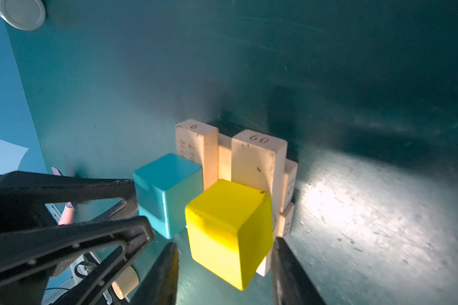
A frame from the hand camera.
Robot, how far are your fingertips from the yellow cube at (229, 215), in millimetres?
Around 15 mm, I'd say.
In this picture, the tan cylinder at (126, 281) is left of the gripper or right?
Left, that's it.
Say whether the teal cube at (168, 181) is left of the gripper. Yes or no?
Yes.
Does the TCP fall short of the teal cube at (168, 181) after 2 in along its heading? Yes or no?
No.
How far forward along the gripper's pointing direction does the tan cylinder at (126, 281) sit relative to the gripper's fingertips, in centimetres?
Still 14.0 cm.
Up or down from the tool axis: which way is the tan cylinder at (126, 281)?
You'd move down.
